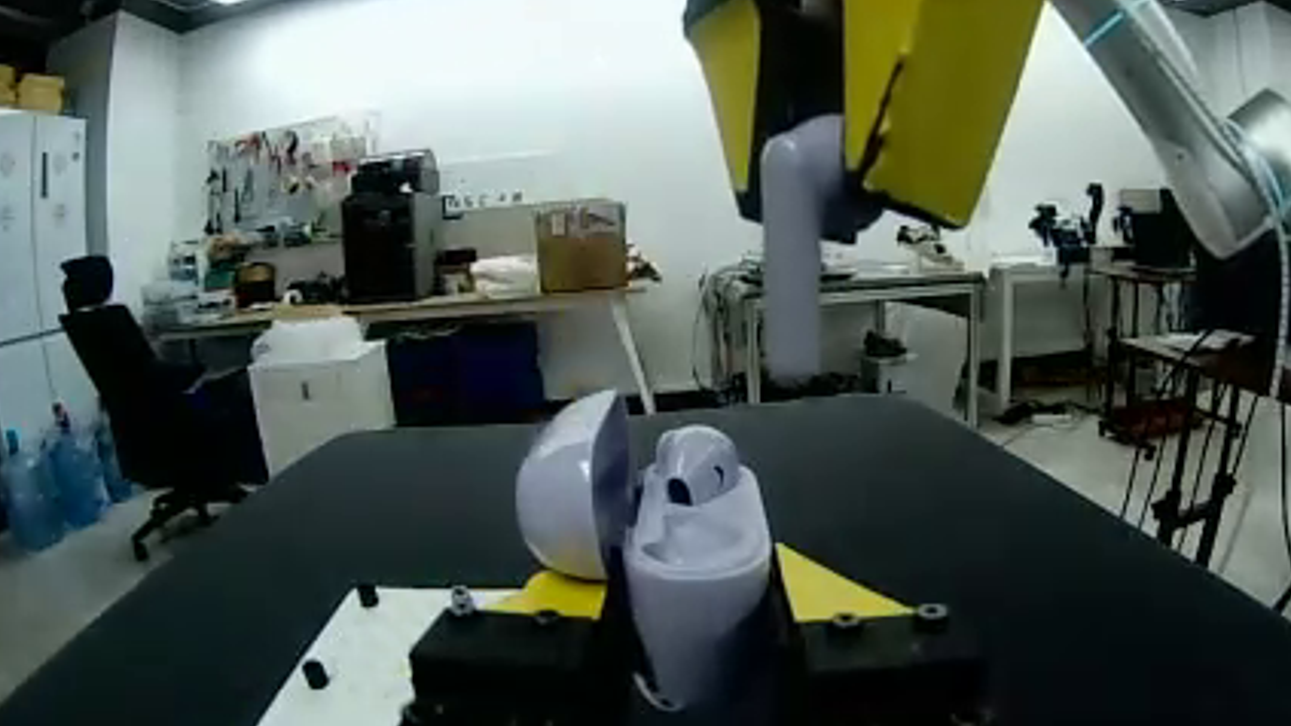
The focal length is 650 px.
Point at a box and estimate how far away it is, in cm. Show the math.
Position in the image: (578, 236)
Edges: (538, 247), (624, 247)
Size in pixels = 624 − 538 = 86 px
Actual size ≈ 32.9 cm
Depth = focal length × actual size / size in pixels = 650 × 32.9 / 86 = 248.7 cm
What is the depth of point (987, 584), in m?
0.326
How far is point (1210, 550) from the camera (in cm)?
91.4
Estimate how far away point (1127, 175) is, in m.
3.236
